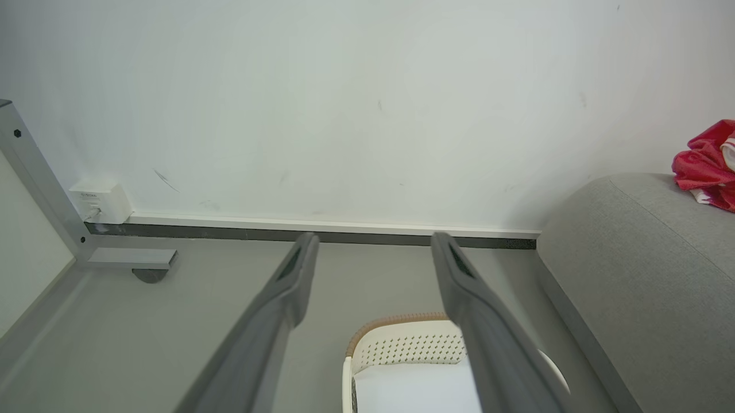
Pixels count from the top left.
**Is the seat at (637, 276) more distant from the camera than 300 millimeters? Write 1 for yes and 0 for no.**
1

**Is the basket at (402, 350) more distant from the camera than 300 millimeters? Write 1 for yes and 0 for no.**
1

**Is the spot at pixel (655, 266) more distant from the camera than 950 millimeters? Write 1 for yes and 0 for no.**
0

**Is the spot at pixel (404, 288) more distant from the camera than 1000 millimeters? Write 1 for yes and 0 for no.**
0

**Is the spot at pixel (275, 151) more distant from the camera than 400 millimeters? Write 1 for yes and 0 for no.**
1

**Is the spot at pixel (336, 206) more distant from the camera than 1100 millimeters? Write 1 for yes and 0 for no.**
0

